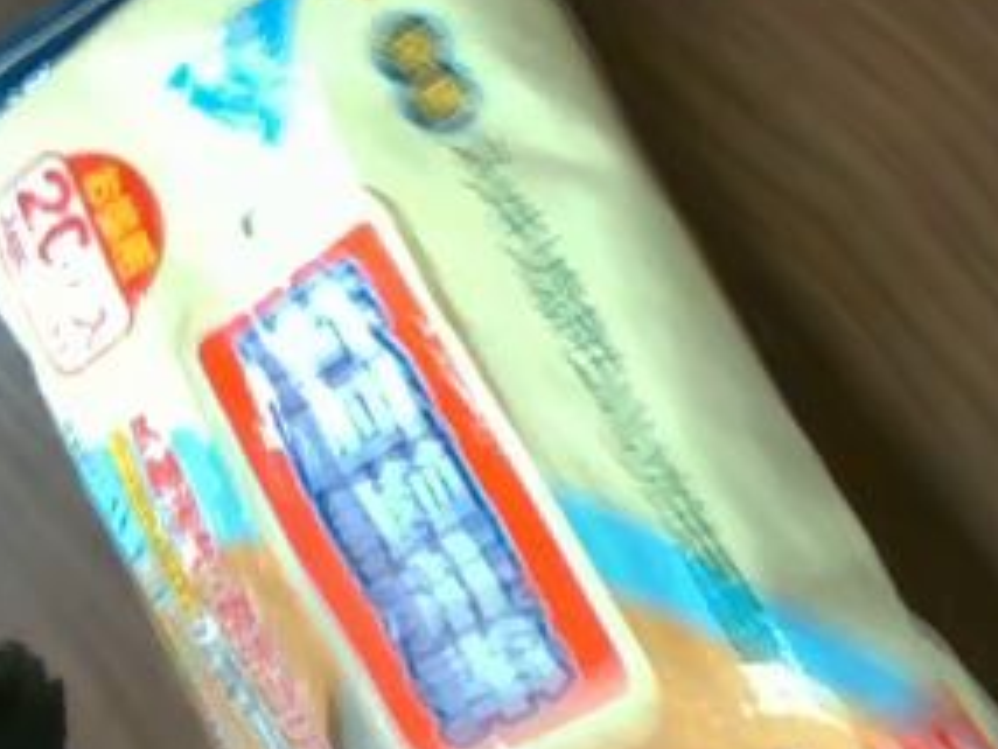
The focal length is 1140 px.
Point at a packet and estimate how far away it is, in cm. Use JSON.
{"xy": [583, 698], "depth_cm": 17.7}
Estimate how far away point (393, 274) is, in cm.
18.5
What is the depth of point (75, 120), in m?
0.209
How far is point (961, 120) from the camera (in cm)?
19.7
